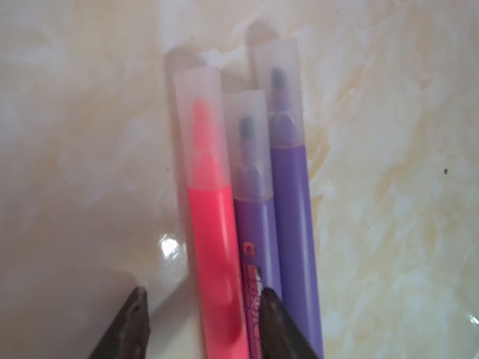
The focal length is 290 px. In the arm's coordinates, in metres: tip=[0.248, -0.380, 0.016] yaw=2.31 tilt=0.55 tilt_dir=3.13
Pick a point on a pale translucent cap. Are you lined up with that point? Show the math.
Pale translucent cap: pixel (201, 171)
Spot straight below the gripper: (186, 287)
Offset right in the image ≈ 0.002 m
Offset up in the image ≈ 0.042 m
Image right, in the arm's axes = (cos(yaw), sin(yaw)) = (cos(2.31), sin(2.31)) = (-0.674, 0.739)
Image up, in the arm's axes = (-sin(yaw), cos(yaw)) = (-0.739, -0.674)
Move = offset right · image right + offset up · image up = 0.002 · (-0.674, 0.739) + 0.042 · (-0.739, -0.674) = (-0.032, -0.027) m
Goal = tip + move = (0.248, -0.380) + (-0.032, -0.027) = (0.216, -0.407) m
Length of the move = √((-0.032)² + (-0.027)²) = 0.042 m
Lined up (within 0.02 m)? 0.042 ≥ 0.02, so no
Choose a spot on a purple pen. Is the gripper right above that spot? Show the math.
Purple pen: pixel (258, 181)
Spot straight below the gripper: (186, 287)
Offset right in the image ≈ 0.022 m
Offset up in the image ≈ 0.037 m
Image right, in the arm's axes = (cos(yaw), sin(yaw)) = (cos(2.31), sin(2.31)) = (-0.674, 0.739)
Image up, in the arm's axes = (-sin(yaw), cos(yaw)) = (-0.739, -0.674)
Move = offset right · image right + offset up · image up = 0.022 · (-0.674, 0.739) + 0.037 · (-0.739, -0.674) = (-0.042, -0.009) m
Goal = tip + move = (0.248, -0.380) + (-0.042, -0.009) = (0.206, -0.389) m
Length of the move = √((-0.042)² + (-0.009)²) = 0.043 m
Lined up (within 0.02 m)? 0.043 ≥ 0.02, so no
